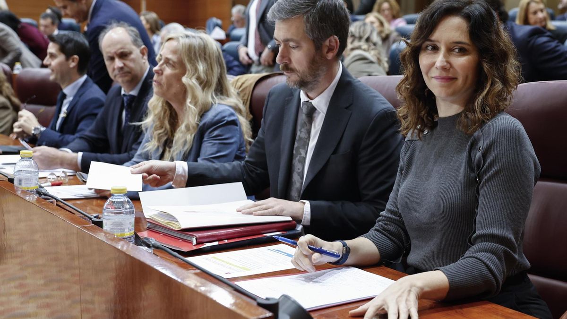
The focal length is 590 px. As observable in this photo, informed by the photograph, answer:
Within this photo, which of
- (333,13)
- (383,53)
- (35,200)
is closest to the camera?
(35,200)

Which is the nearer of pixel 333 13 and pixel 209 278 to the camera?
pixel 209 278

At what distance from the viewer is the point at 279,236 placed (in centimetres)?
143

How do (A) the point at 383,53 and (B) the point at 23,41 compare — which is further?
(B) the point at 23,41

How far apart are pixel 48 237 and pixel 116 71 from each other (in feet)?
5.50

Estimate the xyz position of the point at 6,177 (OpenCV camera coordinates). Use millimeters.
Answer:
(-852, 55, 1812)

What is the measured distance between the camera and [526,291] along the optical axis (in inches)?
50.5

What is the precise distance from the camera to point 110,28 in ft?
10.6

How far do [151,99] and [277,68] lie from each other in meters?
1.51

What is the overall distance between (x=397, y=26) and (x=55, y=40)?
3.60m

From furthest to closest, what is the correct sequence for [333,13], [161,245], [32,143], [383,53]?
[383,53] > [32,143] > [333,13] > [161,245]

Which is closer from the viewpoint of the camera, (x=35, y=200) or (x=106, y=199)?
(x=35, y=200)

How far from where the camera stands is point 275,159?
1965 mm

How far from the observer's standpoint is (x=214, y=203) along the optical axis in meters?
1.74

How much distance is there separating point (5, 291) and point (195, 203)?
0.58 m

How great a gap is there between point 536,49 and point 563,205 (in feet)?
5.91

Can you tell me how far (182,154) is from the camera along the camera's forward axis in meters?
2.38

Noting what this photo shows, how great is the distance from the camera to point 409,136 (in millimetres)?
1492

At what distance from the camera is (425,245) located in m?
1.37

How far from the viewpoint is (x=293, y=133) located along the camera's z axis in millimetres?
1918

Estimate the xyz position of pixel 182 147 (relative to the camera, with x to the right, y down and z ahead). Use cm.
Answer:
(-41, -5, 239)

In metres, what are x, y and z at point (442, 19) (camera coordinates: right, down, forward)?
(0.37, -0.33, 1.38)

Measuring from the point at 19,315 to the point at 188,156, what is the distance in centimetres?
97
